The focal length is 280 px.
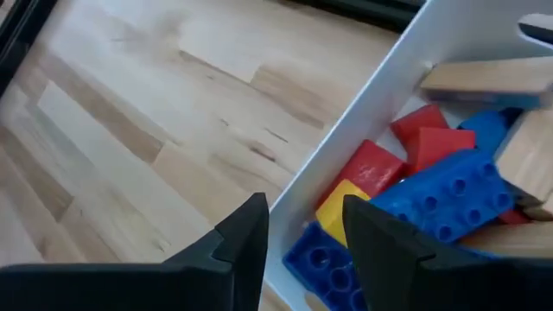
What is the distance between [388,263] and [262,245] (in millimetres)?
37

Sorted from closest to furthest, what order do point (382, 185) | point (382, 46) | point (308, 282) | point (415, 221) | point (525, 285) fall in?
point (525, 285) < point (415, 221) < point (308, 282) < point (382, 185) < point (382, 46)

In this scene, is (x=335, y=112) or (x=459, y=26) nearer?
(x=459, y=26)

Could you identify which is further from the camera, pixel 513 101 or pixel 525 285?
pixel 513 101

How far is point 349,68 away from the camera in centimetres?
24.2

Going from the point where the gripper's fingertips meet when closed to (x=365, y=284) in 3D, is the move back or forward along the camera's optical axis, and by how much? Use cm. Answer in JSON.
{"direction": "back", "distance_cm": 2.5}

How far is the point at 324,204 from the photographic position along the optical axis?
0.163m

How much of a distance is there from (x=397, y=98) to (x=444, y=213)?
0.288 ft

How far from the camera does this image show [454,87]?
0.174 meters

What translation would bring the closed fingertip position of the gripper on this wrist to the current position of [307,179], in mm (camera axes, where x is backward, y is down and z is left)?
(-51, -6, -5)

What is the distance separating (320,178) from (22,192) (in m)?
0.444

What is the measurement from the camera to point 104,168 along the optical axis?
1.097 feet

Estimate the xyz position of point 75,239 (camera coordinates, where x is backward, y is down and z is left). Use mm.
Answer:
(-328, 98, 242)

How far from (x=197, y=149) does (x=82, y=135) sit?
192 mm

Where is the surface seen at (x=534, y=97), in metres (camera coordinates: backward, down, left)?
(-0.142, -0.031, -0.130)

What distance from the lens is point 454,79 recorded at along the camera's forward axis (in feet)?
0.580

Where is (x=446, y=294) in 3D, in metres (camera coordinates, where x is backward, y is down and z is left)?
(-0.049, 0.024, -0.030)

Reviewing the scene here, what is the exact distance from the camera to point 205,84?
30.2 cm

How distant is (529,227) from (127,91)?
39.5cm

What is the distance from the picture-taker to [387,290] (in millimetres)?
70

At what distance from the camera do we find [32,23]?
456 millimetres

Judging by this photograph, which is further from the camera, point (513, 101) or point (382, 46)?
point (382, 46)

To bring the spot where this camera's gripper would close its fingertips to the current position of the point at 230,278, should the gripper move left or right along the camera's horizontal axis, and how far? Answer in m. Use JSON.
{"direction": "left", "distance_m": 0.020}

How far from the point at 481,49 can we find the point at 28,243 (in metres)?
0.522

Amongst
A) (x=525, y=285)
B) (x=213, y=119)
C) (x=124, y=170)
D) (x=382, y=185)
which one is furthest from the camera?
(x=124, y=170)

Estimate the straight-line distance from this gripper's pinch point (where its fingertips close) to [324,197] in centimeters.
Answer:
8.4

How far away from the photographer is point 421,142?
0.161 metres
